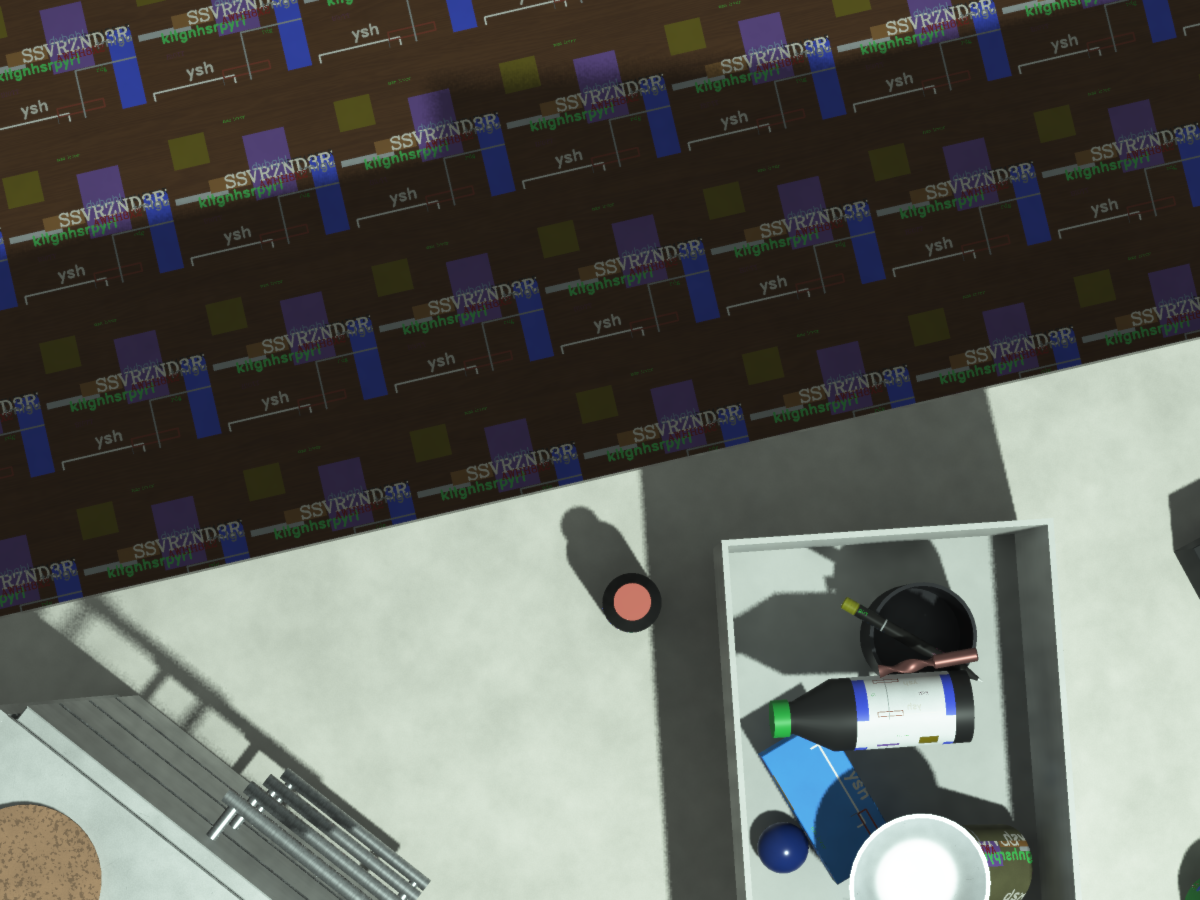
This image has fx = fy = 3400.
How far is the ball near <783, 847> to the bottle near <880, 711>? (in meters)
Straight line: 0.19 meters.
Distance from the spot at <307, 565> to the spot at <207, 522>? (in meters)
roughly 0.74 meters
Need to know the nearer one: the bottle near <880, 711> or the spot at <207, 522>.
Pretty sure it's the bottle near <880, 711>.
